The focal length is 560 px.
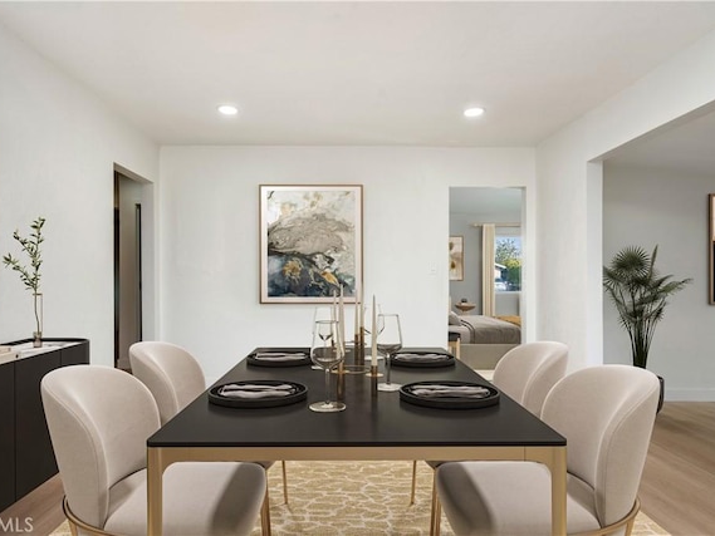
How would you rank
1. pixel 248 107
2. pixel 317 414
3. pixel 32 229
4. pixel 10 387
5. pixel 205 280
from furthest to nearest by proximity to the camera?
1. pixel 205 280
2. pixel 248 107
3. pixel 32 229
4. pixel 10 387
5. pixel 317 414

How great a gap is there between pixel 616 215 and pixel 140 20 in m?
4.81

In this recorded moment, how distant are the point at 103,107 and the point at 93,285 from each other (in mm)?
1395

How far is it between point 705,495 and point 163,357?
116 inches

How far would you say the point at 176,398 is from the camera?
2274 mm

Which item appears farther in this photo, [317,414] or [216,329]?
[216,329]

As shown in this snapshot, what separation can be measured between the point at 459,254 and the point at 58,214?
8.41m

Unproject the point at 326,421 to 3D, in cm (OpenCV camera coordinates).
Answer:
(-8, 41, 148)

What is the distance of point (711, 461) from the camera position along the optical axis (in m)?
3.68

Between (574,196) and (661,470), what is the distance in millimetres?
2316

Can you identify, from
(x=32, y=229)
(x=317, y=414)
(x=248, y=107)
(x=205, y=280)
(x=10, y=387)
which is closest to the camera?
(x=317, y=414)

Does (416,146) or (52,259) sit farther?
(416,146)

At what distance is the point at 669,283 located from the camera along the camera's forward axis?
5615 millimetres

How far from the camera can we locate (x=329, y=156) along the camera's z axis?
580 cm

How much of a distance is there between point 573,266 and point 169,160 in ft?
13.4

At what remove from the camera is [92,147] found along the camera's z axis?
4072 mm

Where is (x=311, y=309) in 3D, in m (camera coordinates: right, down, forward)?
(-0.49, 0.43, 5.80)

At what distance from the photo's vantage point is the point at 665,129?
3594 mm

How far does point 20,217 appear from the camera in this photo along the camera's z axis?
10.1ft

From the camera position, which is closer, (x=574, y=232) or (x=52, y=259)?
(x=52, y=259)

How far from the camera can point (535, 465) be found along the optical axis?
6.46 feet

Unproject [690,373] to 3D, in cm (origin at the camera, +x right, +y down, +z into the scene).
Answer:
(338, 107, 575)

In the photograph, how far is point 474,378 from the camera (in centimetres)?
214
